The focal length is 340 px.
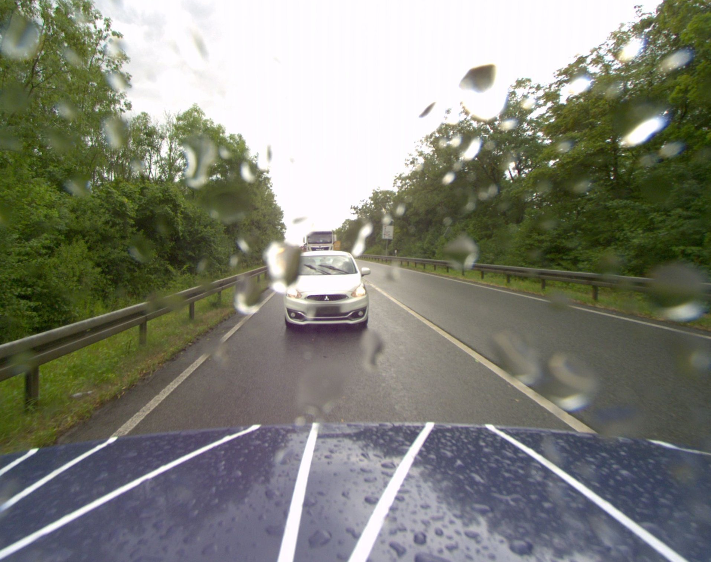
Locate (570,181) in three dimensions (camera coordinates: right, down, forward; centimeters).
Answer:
(882, -424, 1502)

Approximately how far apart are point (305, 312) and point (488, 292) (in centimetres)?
834

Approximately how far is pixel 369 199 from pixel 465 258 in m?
42.5

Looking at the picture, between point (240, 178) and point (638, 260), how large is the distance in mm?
20733

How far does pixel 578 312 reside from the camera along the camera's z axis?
8.68m

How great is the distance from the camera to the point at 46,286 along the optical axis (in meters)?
6.28

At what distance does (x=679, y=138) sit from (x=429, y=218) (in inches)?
984

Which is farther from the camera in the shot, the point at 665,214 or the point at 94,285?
the point at 665,214

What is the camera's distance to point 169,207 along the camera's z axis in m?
12.2

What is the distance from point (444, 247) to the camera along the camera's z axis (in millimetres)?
25629

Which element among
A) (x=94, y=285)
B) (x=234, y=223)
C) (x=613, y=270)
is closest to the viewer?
(x=94, y=285)

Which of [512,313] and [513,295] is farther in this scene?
[513,295]

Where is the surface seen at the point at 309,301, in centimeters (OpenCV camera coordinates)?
(-86, 36, 598)

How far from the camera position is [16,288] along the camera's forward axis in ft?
19.5

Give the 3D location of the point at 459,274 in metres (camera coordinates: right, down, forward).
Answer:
(5.42, -0.41, 18.99)

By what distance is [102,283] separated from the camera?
9046mm

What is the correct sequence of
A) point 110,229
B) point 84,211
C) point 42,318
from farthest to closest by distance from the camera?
1. point 110,229
2. point 84,211
3. point 42,318

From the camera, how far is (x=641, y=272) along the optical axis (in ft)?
37.2

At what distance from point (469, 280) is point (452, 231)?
9.63 m

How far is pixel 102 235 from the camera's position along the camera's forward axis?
9211mm

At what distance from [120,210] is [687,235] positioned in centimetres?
1563

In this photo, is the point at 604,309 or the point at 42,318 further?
the point at 604,309

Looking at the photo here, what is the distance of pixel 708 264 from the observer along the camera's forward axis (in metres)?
9.97
